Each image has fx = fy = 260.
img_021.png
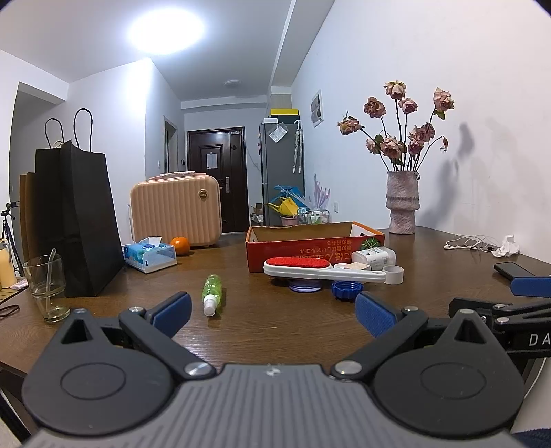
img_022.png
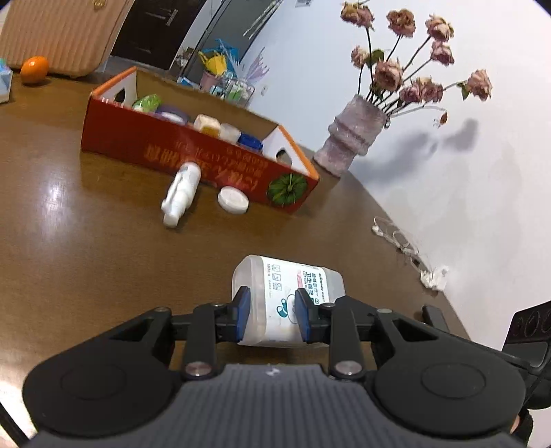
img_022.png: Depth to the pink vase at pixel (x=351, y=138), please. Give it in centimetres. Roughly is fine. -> 65
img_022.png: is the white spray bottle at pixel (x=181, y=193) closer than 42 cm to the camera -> yes
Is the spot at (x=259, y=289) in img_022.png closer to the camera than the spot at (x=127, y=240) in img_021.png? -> yes
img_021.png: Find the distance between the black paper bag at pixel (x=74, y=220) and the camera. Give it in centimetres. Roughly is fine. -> 39
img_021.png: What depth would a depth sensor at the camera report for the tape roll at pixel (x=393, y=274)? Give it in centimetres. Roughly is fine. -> 45
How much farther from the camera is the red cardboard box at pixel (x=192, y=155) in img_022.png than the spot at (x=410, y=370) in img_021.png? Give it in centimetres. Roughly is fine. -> 23
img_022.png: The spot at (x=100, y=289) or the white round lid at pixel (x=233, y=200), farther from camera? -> white round lid at pixel (x=233, y=200)
